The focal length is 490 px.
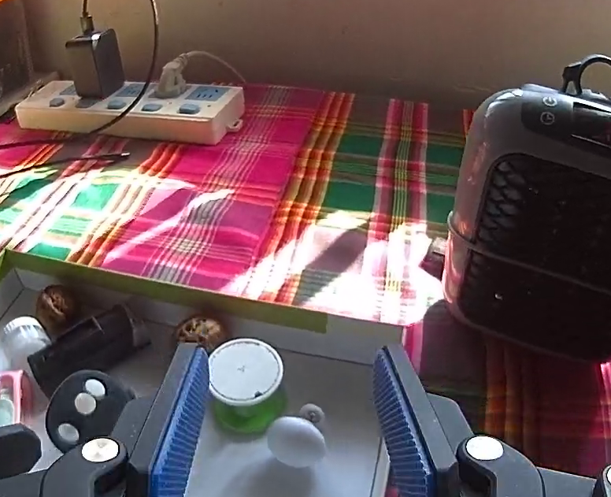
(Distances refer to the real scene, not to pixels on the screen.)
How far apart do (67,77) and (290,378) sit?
0.570 m

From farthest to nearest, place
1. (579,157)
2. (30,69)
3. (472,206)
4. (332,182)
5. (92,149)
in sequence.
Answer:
(30,69) > (92,149) > (332,182) > (472,206) > (579,157)

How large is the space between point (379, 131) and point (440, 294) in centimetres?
20.5

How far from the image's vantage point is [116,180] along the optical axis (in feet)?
1.212

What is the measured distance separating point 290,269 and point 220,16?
36.2cm

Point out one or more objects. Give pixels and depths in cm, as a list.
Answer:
- heater (574, 219): 18.4 cm
- green spool (247, 392): 19.6 cm
- white ball (296, 441): 19.1 cm

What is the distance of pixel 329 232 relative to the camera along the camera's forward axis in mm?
320

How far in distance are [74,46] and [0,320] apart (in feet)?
0.942

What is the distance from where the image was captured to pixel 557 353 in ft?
0.734

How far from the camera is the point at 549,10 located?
0.406 metres

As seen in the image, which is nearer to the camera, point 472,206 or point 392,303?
point 472,206

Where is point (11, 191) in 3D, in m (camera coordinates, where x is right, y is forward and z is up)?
(-0.258, 0.368, 0.049)

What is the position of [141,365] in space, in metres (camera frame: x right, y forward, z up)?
(-0.086, 0.239, -0.062)

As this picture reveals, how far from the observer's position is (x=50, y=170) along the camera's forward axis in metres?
0.396

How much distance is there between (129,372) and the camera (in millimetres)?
235

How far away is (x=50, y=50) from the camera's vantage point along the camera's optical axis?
0.583 metres

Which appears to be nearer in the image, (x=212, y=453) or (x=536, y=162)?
(x=536, y=162)

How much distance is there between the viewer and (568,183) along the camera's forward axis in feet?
0.583
